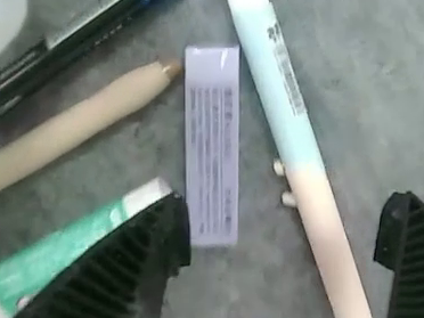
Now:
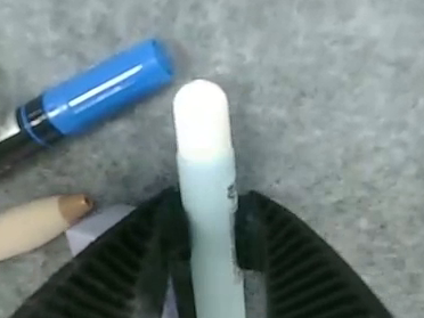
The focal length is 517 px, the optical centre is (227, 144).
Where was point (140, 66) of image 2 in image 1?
out of view
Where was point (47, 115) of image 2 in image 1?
out of view
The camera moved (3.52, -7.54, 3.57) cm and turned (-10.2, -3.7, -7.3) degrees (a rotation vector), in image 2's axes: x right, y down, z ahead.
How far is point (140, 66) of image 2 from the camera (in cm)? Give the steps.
Match in image 1: out of view, so can't triangulate
Depth ≈ 11.3 cm
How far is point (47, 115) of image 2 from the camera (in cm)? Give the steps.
Match in image 1: out of view, so can't triangulate
Depth ≈ 11.8 cm
